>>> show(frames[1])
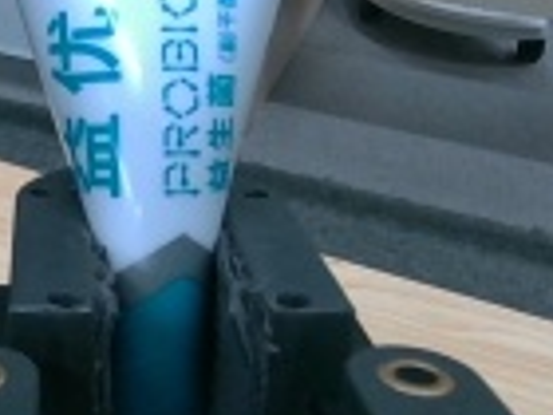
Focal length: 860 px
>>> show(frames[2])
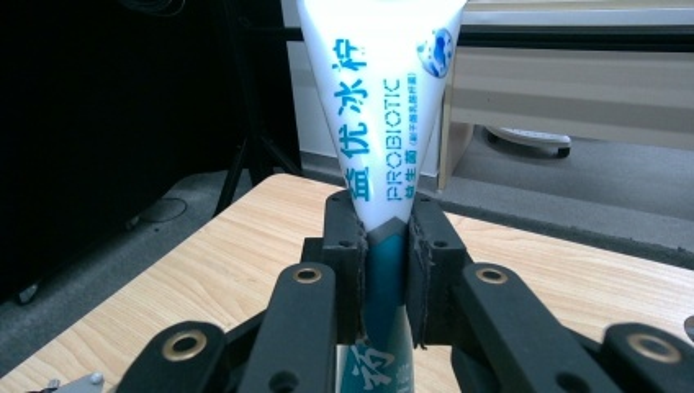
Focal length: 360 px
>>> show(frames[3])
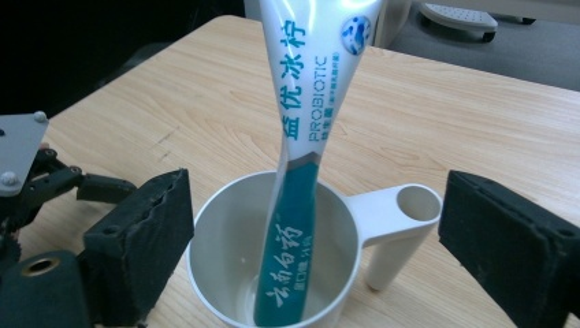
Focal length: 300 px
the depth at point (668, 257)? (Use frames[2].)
3.8 ft

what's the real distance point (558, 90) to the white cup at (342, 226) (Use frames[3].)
1.2 ft

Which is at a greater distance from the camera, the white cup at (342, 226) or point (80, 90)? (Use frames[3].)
Point (80, 90)

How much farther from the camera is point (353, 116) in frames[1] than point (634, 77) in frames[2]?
2.2 ft

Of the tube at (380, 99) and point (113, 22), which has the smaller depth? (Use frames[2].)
The tube at (380, 99)

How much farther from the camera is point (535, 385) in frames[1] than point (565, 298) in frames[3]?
1.3 ft

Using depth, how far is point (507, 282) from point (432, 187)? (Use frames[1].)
0.8 ft

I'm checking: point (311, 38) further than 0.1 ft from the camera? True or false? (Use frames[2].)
True

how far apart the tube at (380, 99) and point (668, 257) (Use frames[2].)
5.1 ft

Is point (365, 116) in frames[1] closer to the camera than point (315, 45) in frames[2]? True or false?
False

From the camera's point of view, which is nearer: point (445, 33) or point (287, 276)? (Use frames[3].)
Point (287, 276)

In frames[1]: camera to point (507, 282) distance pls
4.7 ft

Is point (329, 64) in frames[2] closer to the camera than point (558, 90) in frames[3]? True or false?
True

